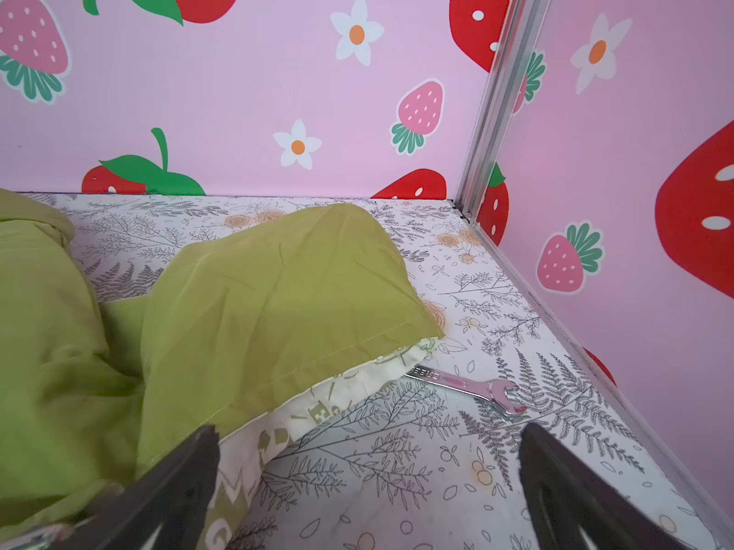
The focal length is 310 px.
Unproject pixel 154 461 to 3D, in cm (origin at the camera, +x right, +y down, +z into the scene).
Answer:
(-8.5, 7.0, 12.6)

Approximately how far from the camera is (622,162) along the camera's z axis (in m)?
0.280

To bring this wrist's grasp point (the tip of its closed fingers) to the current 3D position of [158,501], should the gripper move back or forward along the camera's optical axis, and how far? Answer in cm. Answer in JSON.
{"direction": "back", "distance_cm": 2.5}

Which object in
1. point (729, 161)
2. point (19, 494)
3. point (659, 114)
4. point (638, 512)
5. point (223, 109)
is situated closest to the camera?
point (638, 512)

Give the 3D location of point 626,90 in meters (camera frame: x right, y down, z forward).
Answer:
(0.234, -0.155, 0.273)

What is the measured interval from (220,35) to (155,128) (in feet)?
0.439

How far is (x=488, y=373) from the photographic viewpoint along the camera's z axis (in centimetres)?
24.6

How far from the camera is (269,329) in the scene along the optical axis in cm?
17.9

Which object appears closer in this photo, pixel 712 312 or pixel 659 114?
pixel 712 312

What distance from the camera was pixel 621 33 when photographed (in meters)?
0.275

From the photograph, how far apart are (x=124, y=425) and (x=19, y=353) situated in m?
0.056

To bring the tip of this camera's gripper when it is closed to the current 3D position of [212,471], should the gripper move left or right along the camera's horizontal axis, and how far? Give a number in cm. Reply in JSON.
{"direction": "left", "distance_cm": 4.6}

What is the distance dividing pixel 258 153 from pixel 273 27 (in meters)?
0.138

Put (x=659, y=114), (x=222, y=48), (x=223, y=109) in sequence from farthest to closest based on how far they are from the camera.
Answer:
(x=223, y=109), (x=222, y=48), (x=659, y=114)

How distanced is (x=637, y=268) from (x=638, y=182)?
7.1cm

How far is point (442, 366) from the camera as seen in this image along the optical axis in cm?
24.7

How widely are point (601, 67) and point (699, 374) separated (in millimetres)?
268

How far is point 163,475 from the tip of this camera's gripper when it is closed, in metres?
0.052

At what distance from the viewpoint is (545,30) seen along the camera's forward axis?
1.179ft

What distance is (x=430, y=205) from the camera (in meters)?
0.457

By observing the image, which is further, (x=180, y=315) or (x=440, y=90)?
(x=440, y=90)

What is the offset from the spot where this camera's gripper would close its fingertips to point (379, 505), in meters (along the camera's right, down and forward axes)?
(0.007, 0.071, 0.078)

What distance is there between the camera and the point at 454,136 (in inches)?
18.18

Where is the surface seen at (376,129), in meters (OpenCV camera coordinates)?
(0.014, -0.193, 0.435)

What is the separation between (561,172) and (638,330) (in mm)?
173

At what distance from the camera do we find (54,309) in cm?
16.4

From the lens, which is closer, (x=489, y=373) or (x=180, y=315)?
(x=180, y=315)
